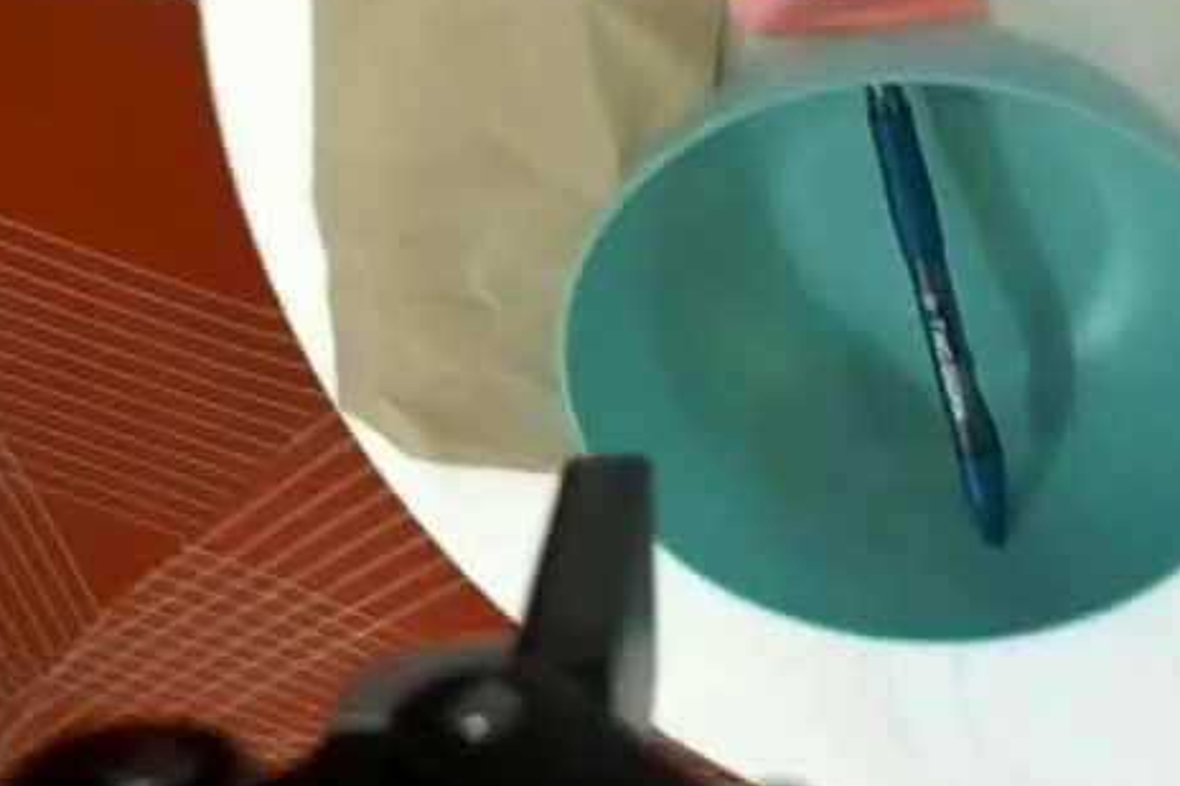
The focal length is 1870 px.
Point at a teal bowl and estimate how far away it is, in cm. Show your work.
Position in the image: (746, 370)
Edges: (708, 115), (1154, 583)
Apparent span = sqrt((1154 - 708)^2 + (583 - 115)^2) = 646 px
True span: about 16.3 cm
Depth = focal length * true span / apparent span = 1870 * 16.3 / 646 = 47.2 cm
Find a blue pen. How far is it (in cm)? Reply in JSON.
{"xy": [893, 123], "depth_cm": 45.3}
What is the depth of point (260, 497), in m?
0.943
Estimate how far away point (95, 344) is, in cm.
89.8
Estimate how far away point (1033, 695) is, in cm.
59.2
